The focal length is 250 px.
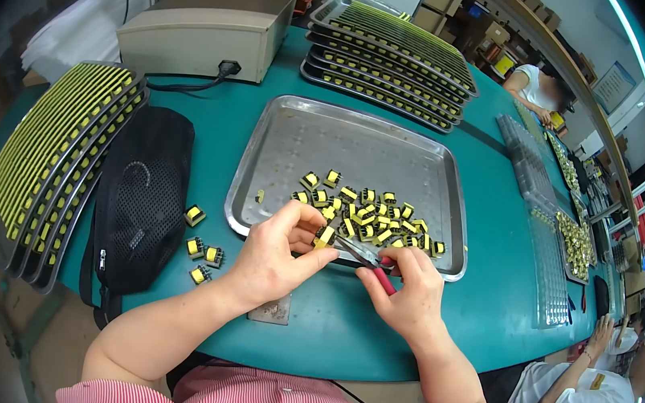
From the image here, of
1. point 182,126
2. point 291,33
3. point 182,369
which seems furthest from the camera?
point 291,33

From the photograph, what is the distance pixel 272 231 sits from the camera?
8.15 inches

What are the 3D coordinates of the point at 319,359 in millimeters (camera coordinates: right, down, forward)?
(-2, 193, 256)

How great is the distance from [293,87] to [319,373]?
1.665 ft

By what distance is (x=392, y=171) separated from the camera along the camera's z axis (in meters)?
0.424

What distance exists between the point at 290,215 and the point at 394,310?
14.4 cm

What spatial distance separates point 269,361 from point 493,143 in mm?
774

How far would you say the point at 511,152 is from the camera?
60.0 cm

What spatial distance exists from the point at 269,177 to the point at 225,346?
0.237m

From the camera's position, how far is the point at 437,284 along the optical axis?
0.229 metres

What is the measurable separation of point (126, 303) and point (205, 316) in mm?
148

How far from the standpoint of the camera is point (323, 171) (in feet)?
1.250

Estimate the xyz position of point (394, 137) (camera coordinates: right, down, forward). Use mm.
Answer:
(142, -127, 458)

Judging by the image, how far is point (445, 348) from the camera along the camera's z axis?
223 mm

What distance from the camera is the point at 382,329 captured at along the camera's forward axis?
0.290 meters

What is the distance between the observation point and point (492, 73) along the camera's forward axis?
1.943 meters

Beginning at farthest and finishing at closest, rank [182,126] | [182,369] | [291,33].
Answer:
[291,33] > [182,369] > [182,126]

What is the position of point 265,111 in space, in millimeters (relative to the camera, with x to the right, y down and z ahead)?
(-93, -151, 384)

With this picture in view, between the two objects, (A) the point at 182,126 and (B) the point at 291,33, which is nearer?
(A) the point at 182,126

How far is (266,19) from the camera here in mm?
344

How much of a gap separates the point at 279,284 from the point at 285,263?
0.019 m

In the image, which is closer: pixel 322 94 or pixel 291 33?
pixel 322 94
